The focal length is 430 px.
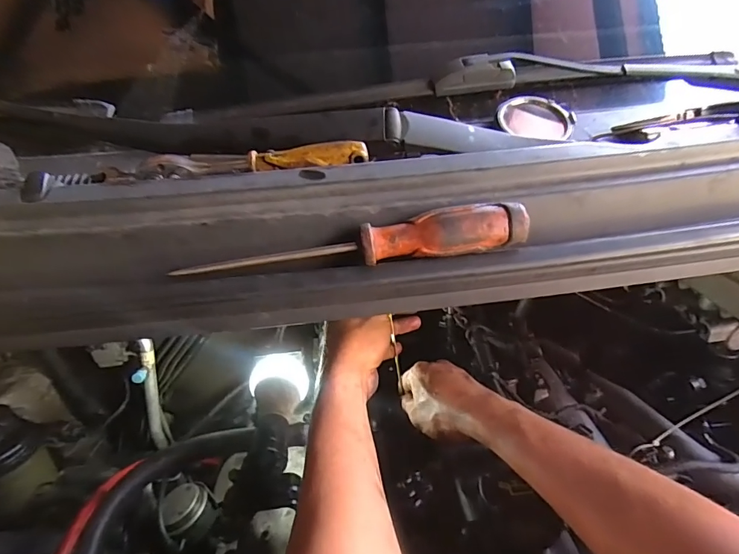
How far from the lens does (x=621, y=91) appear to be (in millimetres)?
446

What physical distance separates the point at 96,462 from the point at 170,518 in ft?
0.550

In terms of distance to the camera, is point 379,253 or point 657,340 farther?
point 657,340

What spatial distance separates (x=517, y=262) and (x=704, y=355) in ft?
1.742

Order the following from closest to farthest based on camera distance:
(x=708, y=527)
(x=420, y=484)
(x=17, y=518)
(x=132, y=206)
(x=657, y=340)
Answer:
(x=708, y=527) → (x=132, y=206) → (x=420, y=484) → (x=17, y=518) → (x=657, y=340)

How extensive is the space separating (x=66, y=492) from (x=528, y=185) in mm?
629

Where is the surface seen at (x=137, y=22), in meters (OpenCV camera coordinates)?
(-0.941, -1.031, 1.760)

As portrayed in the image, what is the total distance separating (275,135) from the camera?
35.3cm

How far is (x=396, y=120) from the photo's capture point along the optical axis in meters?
0.345

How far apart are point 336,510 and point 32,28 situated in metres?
1.706

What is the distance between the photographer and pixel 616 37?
124.4 centimetres

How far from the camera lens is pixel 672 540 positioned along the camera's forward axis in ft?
0.811

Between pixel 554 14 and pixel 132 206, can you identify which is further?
pixel 554 14

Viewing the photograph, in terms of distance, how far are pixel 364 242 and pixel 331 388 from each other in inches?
5.18

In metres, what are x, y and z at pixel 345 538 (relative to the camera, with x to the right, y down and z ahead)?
(-0.014, 0.150, 0.249)

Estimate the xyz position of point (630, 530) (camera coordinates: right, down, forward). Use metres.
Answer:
(0.159, 0.155, 0.266)

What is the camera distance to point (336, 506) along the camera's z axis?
26.5 centimetres

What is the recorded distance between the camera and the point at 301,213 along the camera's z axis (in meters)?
0.288

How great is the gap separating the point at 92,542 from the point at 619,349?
733 mm

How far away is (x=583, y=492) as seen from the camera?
0.293 meters

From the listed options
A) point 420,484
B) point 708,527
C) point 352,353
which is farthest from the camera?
point 420,484

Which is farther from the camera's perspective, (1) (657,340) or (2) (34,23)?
(2) (34,23)

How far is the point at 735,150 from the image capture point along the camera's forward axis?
0.326m
